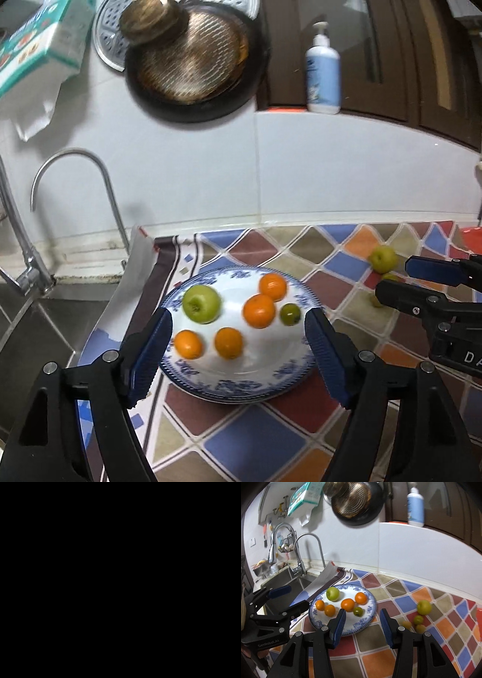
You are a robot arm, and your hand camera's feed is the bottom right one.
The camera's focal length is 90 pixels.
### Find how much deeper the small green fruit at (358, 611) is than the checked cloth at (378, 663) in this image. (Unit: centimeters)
10.1

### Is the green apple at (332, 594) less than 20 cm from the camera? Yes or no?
No.

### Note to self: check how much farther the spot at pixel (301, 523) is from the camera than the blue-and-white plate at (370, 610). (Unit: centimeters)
9.7

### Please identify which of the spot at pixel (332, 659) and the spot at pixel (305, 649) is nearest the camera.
spot at pixel (305, 649)

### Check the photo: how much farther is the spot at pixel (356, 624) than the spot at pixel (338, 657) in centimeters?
7.0

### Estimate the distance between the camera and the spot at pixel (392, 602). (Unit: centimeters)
30.0

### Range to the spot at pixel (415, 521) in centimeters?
21.7

